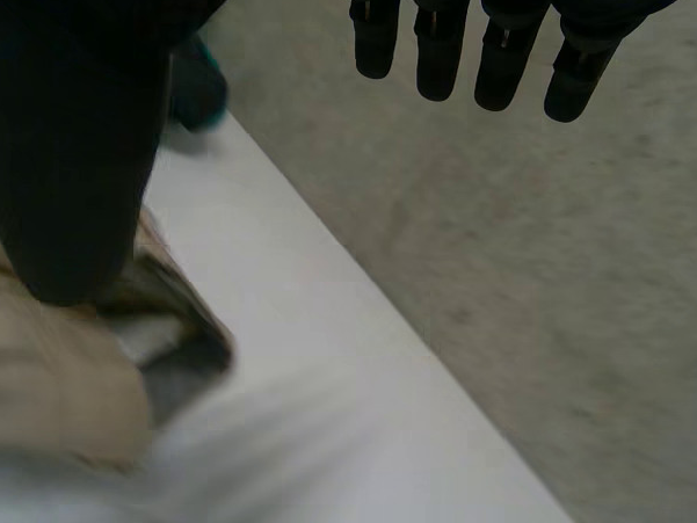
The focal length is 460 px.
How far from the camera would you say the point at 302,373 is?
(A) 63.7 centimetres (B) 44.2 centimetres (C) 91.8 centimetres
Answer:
(B) 44.2 centimetres
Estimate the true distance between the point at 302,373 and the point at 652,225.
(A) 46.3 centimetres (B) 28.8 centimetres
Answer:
(A) 46.3 centimetres
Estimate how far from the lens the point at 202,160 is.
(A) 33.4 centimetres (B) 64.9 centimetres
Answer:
(B) 64.9 centimetres
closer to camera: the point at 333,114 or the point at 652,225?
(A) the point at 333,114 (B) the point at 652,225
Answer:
(B) the point at 652,225
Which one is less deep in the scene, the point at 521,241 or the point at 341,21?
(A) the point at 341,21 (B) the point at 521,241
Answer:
(B) the point at 521,241
